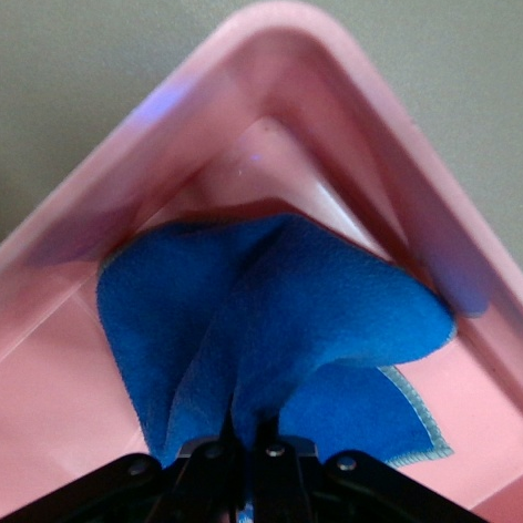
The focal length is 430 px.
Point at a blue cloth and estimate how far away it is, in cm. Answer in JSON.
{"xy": [267, 315], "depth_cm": 14.0}
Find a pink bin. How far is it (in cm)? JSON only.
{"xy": [277, 119], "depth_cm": 16.5}
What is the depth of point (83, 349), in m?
0.187
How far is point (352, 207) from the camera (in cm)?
17.5
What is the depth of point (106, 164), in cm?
7.8
